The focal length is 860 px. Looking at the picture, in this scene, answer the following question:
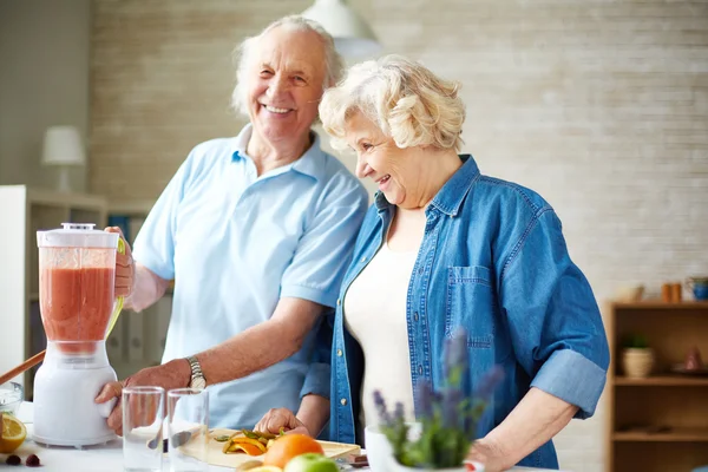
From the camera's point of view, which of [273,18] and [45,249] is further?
[273,18]

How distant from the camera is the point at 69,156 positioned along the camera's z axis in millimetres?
4582

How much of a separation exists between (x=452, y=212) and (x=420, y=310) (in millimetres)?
209

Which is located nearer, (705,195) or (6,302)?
(6,302)

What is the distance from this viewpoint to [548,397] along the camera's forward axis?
5.08 ft

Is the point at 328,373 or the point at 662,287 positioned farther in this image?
the point at 662,287

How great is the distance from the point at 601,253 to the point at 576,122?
80 centimetres

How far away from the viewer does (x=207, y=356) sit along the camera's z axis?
1835mm

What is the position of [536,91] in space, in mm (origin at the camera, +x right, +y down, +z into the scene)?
(1101, -873, 5176)

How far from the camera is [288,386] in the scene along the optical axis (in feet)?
6.70

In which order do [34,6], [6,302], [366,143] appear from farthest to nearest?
[34,6] → [6,302] → [366,143]

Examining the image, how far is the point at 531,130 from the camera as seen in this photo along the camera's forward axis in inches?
204

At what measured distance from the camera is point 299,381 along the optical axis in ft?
6.77

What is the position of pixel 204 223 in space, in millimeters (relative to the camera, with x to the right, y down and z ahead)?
(-368, -31, 2115)

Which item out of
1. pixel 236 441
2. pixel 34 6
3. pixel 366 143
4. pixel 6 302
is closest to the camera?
pixel 236 441

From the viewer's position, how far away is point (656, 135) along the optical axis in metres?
5.13

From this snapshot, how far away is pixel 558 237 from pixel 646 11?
3976 millimetres

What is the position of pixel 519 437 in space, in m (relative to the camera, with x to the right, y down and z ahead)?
(0.29, 0.35, 1.51)

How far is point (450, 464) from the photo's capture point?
0.96 meters

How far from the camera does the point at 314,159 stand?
83.6 inches

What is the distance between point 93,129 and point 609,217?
3.19 meters

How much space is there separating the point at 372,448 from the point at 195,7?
14.7ft

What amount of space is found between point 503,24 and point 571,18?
41 centimetres
